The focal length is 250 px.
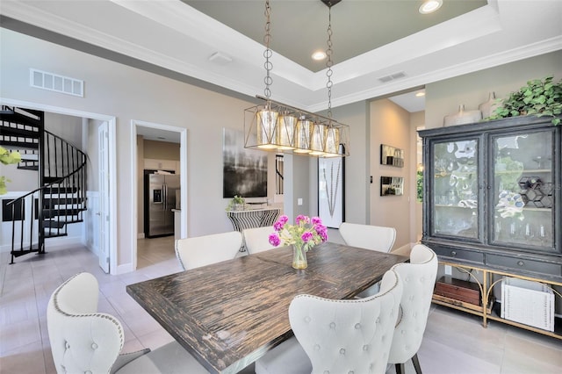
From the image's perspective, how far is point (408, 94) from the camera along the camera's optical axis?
172 inches

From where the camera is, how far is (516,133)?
232 cm

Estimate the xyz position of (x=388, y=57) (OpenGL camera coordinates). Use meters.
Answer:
(1.22, 1.47, -2.89)

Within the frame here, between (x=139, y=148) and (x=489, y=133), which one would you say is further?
(x=139, y=148)

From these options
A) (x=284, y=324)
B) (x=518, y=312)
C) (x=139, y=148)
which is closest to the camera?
(x=284, y=324)

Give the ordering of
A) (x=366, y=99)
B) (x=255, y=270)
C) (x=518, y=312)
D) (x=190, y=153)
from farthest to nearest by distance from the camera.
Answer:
(x=190, y=153)
(x=366, y=99)
(x=518, y=312)
(x=255, y=270)

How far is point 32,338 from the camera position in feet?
7.45

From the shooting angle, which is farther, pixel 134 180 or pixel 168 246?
pixel 168 246

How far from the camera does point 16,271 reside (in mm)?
3984

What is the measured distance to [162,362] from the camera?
1246 millimetres

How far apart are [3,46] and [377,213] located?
541cm

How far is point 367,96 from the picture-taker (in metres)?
3.64

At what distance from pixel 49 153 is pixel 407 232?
25.5ft

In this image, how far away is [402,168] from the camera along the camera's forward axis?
5141 mm

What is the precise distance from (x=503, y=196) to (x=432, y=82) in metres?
1.53

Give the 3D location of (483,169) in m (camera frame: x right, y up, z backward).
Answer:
(1.99, 0.17, -2.50)

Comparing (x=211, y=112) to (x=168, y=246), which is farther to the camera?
(x=168, y=246)

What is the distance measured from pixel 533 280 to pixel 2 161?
3.94 m

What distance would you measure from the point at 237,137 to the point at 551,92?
4.31 m

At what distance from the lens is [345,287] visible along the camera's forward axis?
60.2 inches

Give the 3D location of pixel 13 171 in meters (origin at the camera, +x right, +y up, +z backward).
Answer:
(-5.60, 0.32, -5.33)

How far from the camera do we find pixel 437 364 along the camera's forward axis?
1.91 m

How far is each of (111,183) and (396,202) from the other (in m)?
4.85
